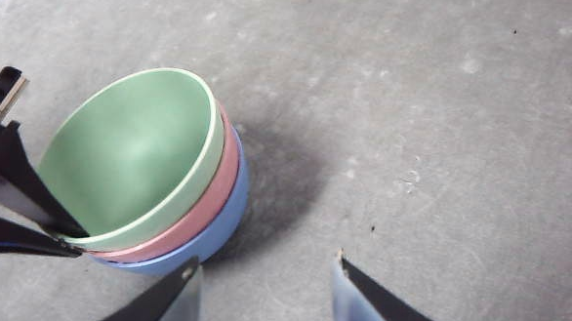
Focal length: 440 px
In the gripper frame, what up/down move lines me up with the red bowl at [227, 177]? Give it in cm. down 3.4
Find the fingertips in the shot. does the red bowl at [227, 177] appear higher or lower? higher
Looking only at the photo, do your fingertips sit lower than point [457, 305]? no
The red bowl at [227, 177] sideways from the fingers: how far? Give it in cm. left 2.7
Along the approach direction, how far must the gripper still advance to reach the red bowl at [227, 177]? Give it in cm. 17.0
